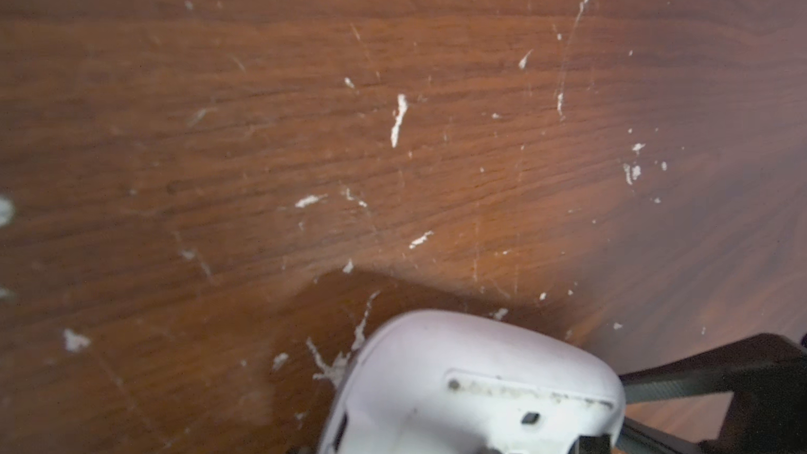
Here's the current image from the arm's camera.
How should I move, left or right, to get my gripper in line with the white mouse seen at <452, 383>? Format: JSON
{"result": "right"}
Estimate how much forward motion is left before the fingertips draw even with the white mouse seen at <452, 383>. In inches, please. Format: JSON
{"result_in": 0.2}
